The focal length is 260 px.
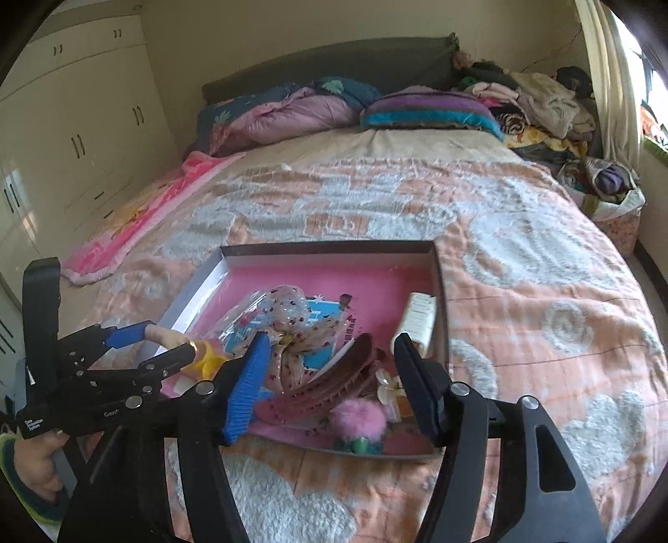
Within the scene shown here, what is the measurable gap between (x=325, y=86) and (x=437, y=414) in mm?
1352

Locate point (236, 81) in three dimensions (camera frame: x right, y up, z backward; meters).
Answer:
(-0.813, 1.646, -1.627)

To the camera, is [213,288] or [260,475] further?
[213,288]

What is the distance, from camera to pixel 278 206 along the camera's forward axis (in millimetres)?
502

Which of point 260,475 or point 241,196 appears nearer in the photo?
point 260,475

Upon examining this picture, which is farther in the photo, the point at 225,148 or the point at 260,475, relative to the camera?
the point at 225,148

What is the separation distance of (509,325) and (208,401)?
25.5 cm

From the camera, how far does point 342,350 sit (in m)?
0.204

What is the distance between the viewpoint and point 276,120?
3.539 feet

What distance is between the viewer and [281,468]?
160 mm

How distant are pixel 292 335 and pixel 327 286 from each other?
0.301 ft

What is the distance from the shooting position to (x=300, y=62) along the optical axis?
1475 mm

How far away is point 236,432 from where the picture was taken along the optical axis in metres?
0.067

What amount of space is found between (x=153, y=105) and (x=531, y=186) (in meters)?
3.175

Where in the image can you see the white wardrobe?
(84, 138)

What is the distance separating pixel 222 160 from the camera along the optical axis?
1070 mm

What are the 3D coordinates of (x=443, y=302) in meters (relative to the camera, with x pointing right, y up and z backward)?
(0.099, -0.025, -0.212)

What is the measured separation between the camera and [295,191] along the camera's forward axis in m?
0.539
